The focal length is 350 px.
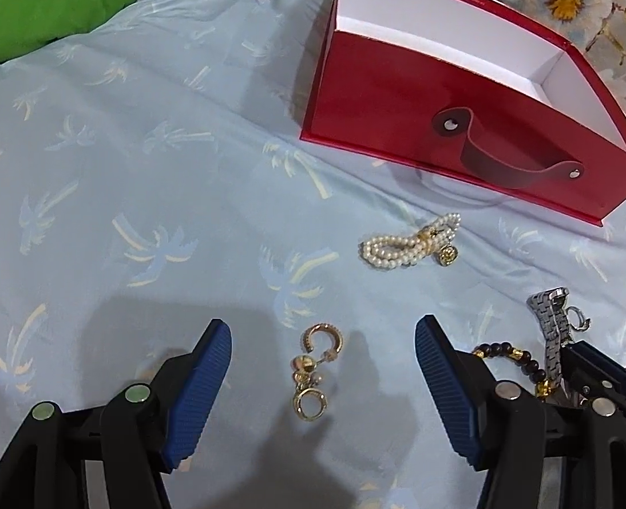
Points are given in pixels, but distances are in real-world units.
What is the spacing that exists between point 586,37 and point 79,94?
0.704 m

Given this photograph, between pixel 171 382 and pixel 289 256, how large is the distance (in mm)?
112

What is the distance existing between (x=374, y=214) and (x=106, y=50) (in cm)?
32.1

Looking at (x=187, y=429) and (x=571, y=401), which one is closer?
(x=187, y=429)

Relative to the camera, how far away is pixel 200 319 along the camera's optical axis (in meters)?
0.157

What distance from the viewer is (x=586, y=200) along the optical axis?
0.260 m

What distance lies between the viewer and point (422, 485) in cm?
12.9

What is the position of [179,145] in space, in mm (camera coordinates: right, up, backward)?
(-90, 72, -217)

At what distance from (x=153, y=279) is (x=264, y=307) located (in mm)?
58

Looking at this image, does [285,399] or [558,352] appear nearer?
[285,399]

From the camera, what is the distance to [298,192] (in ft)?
0.701

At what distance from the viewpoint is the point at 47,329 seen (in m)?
0.132

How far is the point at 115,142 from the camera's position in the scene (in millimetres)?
207

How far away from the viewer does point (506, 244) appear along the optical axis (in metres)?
0.228

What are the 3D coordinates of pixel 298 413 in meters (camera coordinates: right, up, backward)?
(-0.007, -0.069, -0.141)

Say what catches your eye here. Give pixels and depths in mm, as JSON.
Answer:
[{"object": "dark strap handle", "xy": [492, 163], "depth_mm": 200}, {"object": "gold charm", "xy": [448, 256], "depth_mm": 206}, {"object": "silver metal link watch", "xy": [552, 333], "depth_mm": 186}]

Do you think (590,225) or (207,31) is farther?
(207,31)

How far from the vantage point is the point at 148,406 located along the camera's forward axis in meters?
0.072
